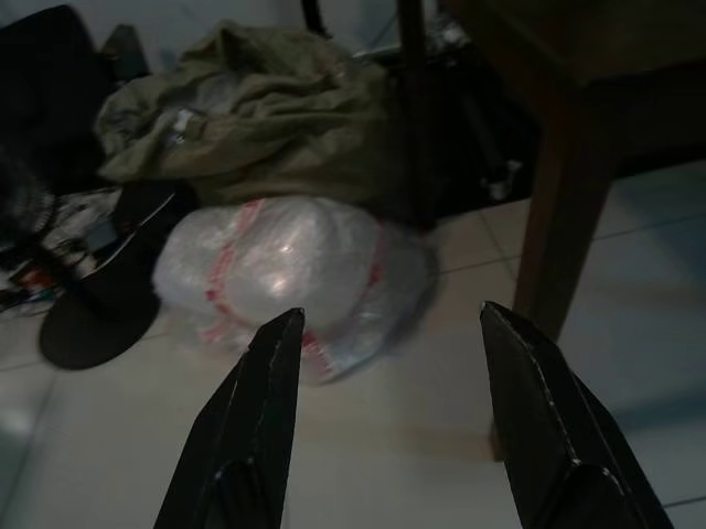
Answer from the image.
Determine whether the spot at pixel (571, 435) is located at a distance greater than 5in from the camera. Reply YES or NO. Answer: NO.
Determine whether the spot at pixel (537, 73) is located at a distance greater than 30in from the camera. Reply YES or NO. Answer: NO.
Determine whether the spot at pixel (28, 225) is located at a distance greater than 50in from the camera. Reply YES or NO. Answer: NO.
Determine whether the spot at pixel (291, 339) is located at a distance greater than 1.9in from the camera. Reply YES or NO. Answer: YES.
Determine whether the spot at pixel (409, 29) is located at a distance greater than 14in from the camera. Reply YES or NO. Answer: YES.
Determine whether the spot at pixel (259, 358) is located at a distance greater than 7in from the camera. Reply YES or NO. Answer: NO.
